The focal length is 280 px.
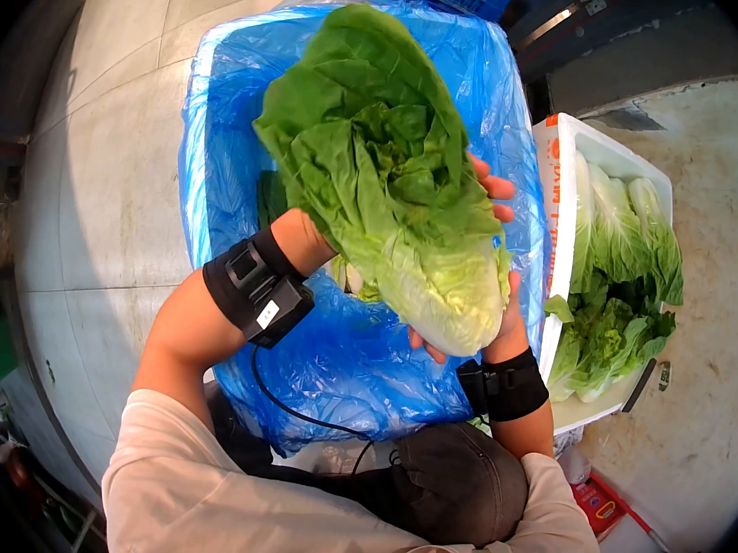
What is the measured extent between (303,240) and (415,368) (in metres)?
0.225

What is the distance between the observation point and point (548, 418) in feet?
0.959

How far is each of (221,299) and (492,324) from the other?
24.5 centimetres

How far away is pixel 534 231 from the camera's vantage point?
31.7 cm

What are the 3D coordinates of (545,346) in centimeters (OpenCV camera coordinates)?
(27.2, 11.0, 36.9)

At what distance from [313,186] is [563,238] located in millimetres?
362

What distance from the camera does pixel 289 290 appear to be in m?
0.224

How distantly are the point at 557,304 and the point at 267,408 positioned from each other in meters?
0.427

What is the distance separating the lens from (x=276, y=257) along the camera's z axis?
0.240 meters

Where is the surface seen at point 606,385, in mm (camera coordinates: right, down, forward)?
(500, 235, 408)

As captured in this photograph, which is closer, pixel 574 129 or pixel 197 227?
pixel 197 227

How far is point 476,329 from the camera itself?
219 millimetres

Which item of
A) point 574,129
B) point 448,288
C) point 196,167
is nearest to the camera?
point 448,288

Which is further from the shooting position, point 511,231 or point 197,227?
point 511,231

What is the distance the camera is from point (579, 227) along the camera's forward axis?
362 millimetres

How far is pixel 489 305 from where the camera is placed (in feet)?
0.729

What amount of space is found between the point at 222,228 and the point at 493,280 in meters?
0.306

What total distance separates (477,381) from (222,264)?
0.313 meters

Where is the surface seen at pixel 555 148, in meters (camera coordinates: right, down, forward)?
(0.280, -0.194, 0.329)

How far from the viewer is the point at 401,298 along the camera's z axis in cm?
21.0

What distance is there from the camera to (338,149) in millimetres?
141

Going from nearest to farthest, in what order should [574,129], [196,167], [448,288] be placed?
[448,288]
[196,167]
[574,129]

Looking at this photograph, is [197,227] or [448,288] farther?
[197,227]
